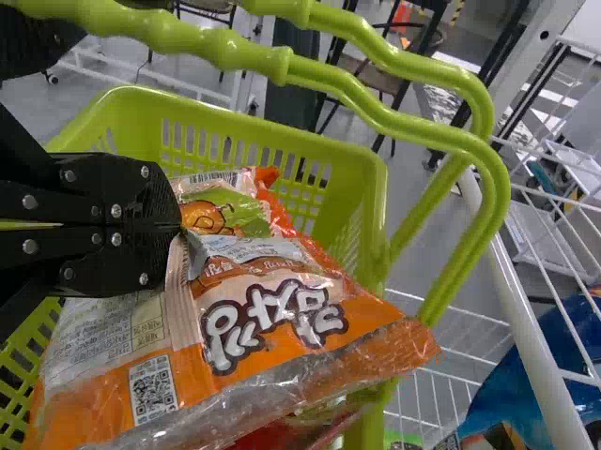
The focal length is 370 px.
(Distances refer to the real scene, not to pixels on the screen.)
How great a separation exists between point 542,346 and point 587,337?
0.15m

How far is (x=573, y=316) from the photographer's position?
283 millimetres

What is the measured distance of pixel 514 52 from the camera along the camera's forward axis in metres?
0.25

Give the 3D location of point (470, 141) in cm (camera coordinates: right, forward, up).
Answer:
(5.5, 12.4, 2.8)

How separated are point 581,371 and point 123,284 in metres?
0.31

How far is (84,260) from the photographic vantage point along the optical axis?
116mm

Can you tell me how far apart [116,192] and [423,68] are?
116mm

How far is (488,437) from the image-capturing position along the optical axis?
0.30m

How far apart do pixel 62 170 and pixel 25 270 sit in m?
0.03

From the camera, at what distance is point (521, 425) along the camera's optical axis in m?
0.29

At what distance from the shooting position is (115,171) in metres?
0.13

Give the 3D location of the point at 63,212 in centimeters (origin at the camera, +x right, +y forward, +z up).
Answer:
(-6.8, 10.4, 0.3)

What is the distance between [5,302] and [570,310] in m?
0.35

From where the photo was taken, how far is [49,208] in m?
0.10

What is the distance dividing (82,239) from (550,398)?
18.0cm

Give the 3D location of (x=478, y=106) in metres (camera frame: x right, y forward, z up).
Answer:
(0.066, 0.140, 0.045)

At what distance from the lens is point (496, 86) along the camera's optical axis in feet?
0.85

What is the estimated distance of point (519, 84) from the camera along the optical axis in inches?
9.87
